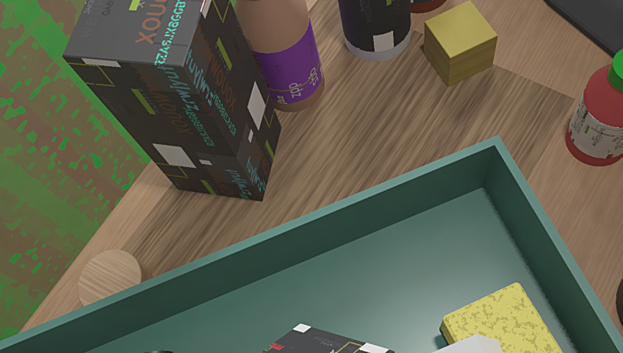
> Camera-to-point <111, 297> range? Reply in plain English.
The distance between the lens and point <111, 297> is 432 mm.
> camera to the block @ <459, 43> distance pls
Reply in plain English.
The block @ <459, 43> appears at a camera distance of 513 mm.
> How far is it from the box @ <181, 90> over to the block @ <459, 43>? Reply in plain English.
The estimated distance from the block @ <459, 43> to the box @ <181, 90> is 252 mm.
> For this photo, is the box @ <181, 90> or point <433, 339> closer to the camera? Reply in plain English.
The box @ <181, 90> and point <433, 339> differ in depth, and the closer of them is the box @ <181, 90>.
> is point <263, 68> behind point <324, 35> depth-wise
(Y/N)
N.
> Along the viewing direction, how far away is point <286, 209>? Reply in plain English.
Point <286, 209> appears at a camera distance of 522 mm.
